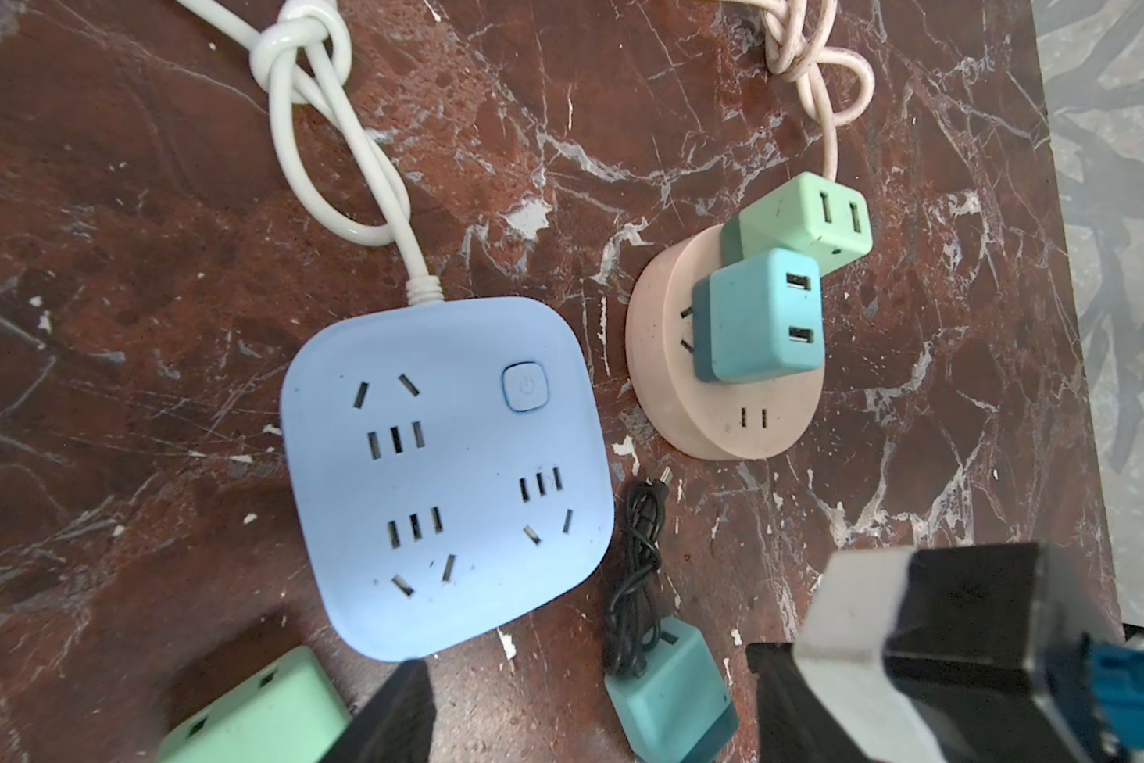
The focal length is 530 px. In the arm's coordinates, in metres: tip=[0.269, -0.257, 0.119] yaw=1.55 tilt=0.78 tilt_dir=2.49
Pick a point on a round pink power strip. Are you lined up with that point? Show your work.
Round pink power strip: at (718, 420)
Where the gripper would land if lowered vertically: (460, 601)
Gap right in the picture: about 0.108 m
Gap up in the picture: about 0.057 m
Picture right, in the arm's axes = (cos(yaw), sin(yaw)) = (cos(1.55), sin(1.55)) = (0.021, 1.000)
Picture up, in the arm's axes = (-sin(yaw), cos(yaw)) = (-1.000, 0.021)
Move = gap right * picture right + gap up * picture up = 0.108 * (0.021, 1.000) + 0.057 * (-1.000, 0.021) = (-0.055, 0.109) m
Goal = tip + move = (0.269, -0.257) + (-0.055, 0.109) = (0.214, -0.148) m
Length of the move = sqrt((-0.055)^2 + 0.109^2) = 0.122 m
Lined up (within 0.02 m)? 0.122 >= 0.02, so no
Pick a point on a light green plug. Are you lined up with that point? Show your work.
Light green plug: at (812, 218)
Where the gripper would land if lowered vertically: (460, 601)
Gap right in the picture: about 0.111 m
Gap up in the picture: about 0.122 m
Picture right, in the arm's axes = (cos(yaw), sin(yaw)) = (cos(1.55), sin(1.55)) = (0.021, 1.000)
Picture up, in the arm's axes = (-sin(yaw), cos(yaw)) = (-1.000, 0.021)
Move = gap right * picture right + gap up * picture up = 0.111 * (0.021, 1.000) + 0.122 * (-1.000, 0.021) = (-0.120, 0.114) m
Goal = tip + move = (0.269, -0.257) + (-0.120, 0.114) = (0.149, -0.143) m
Length of the move = sqrt((-0.120)^2 + 0.114^2) = 0.166 m
Lined up (within 0.02 m)? 0.166 >= 0.02, so no
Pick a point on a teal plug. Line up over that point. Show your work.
Teal plug: at (676, 710)
Where the gripper would land if lowered vertically: (460, 601)
Gap right in the picture: about 0.086 m
Gap up in the picture: about -0.048 m
Picture right, in the arm's axes = (cos(yaw), sin(yaw)) = (cos(1.55), sin(1.55)) = (0.021, 1.000)
Picture up, in the arm's axes = (-sin(yaw), cos(yaw)) = (-1.000, 0.021)
Move = gap right * picture right + gap up * picture up = 0.086 * (0.021, 1.000) + (-0.048) * (-1.000, 0.021) = (0.050, 0.085) m
Goal = tip + move = (0.269, -0.257) + (0.050, 0.085) = (0.319, -0.172) m
Length of the move = sqrt(0.050^2 + 0.085^2) = 0.099 m
Already lined up (within 0.02 m)? 0.099 >= 0.02, so no
